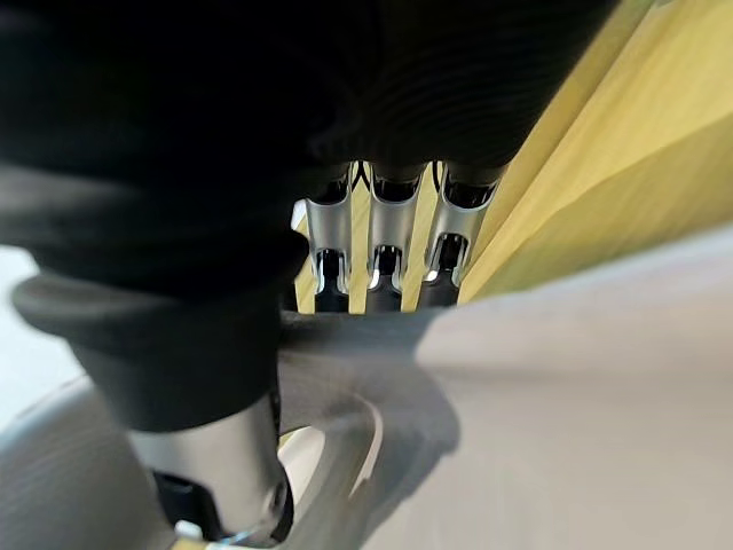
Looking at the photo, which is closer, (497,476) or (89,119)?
(89,119)

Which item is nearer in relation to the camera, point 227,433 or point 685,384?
point 227,433

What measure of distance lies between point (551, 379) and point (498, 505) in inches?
1.56

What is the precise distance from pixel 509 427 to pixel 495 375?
0.017 meters

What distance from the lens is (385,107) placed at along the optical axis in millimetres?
55

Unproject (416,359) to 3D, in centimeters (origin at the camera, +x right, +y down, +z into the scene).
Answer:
(1.8, 2.1, 10.2)

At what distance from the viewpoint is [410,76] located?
50 millimetres

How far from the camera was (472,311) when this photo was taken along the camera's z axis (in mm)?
106

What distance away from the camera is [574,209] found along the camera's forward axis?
12.2 cm

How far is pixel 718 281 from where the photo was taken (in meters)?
0.092

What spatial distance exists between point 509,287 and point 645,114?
69 millimetres

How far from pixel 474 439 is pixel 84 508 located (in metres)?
0.103

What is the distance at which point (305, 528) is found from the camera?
0.110 meters

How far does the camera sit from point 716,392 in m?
0.091

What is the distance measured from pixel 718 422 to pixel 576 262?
0.056 metres

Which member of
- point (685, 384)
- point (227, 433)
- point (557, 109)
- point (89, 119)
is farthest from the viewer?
point (557, 109)

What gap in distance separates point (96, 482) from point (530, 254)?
0.150m

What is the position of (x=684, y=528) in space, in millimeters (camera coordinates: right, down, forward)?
(83, 61, 84)

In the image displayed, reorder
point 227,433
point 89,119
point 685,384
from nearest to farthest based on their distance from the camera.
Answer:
point 89,119, point 227,433, point 685,384

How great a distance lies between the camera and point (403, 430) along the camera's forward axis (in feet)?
0.363

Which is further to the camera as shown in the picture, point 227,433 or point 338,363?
point 338,363

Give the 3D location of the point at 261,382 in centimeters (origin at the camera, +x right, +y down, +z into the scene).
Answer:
(-1.8, 1.8, 6.4)

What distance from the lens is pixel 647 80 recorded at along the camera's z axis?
4.32 inches
